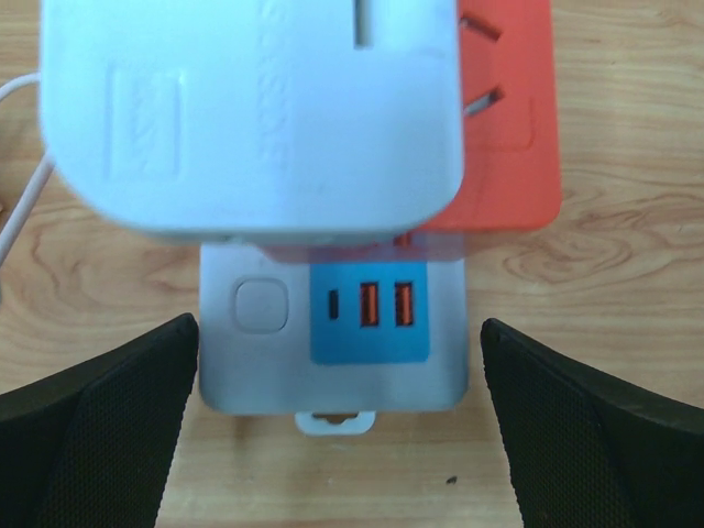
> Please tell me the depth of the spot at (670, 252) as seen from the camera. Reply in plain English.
It's about 17.3 cm away.
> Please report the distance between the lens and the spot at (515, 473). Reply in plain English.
Somewhere near 12.2 cm.
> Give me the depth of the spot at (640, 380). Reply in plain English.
That's 16.7 cm.
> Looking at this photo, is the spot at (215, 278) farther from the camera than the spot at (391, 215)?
Yes
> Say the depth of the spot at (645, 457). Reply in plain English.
It's about 7.0 cm away.
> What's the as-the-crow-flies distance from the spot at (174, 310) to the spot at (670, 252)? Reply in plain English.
Roughly 17.8 cm in a straight line.
